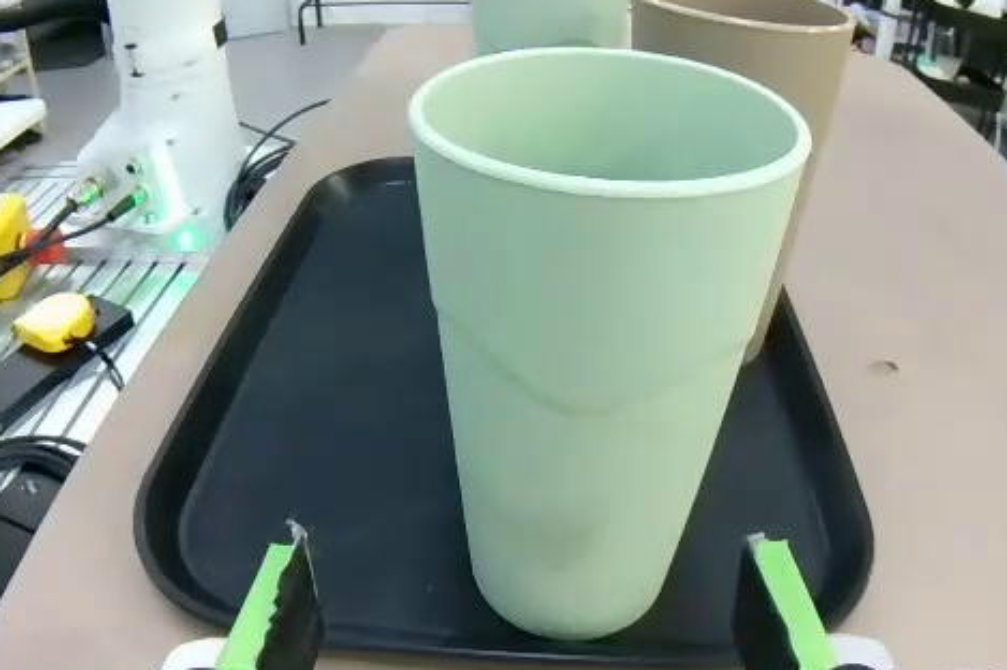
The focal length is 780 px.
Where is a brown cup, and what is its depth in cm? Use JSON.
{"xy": [776, 37], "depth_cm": 23.5}
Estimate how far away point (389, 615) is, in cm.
23.8
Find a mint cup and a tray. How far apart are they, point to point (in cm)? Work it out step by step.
Mint cup: pixel (608, 190), depth ≈ 12.7 cm
Tray: pixel (314, 419), depth ≈ 31.2 cm
Offset across the image ≈ 11.2 cm
Depth offset = 31.2 − 12.7 = 18.5 cm
Distance = √(offset across the image² + depth offset²) = √(11.2² + 18.5²) = 21.6 cm
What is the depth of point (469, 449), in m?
0.197
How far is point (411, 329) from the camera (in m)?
0.361
